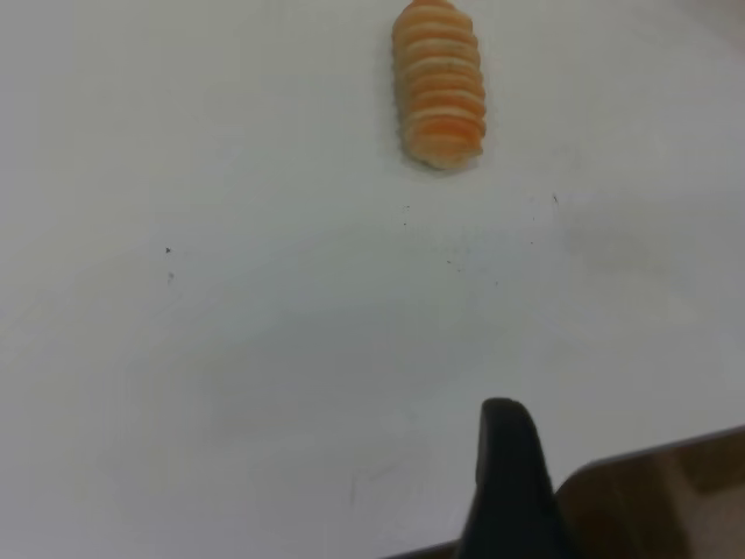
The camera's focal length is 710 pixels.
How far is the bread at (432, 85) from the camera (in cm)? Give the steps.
Real size: about 6.6 cm
Opposite edges: (393, 88), (483, 82)
Apparent size = sqrt((483 - 393)^2 + (88 - 82)^2) = 90 px
Distance from the camera = focal length * real size / apparent size = 710 * 6.6 / 90 = 52.1 cm
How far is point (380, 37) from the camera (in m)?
0.568
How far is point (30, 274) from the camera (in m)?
0.482
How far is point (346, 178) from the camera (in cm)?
51.0
